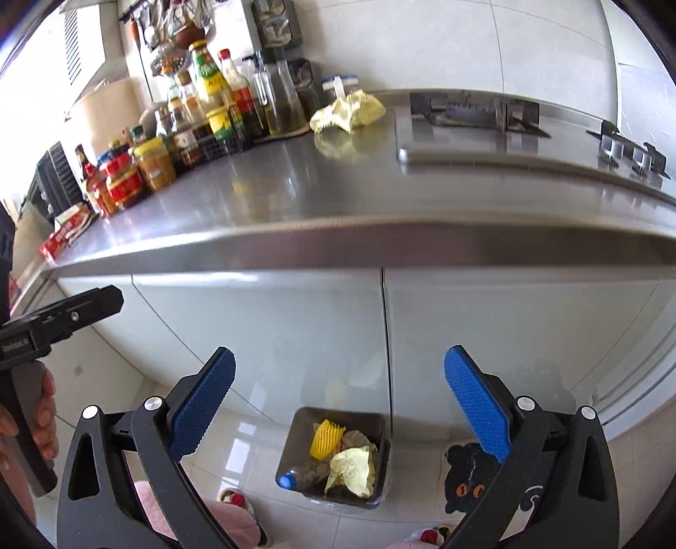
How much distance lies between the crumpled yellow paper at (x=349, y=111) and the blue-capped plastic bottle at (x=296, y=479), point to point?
65 cm
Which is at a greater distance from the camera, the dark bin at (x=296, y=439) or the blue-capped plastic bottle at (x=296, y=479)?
the dark bin
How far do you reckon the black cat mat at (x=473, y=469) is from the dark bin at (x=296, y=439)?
59 cm
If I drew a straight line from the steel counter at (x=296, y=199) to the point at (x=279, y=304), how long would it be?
11 cm
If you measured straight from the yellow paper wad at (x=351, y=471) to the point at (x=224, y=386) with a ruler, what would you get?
48 cm
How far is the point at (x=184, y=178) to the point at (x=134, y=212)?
12 cm
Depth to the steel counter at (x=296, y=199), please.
20 cm
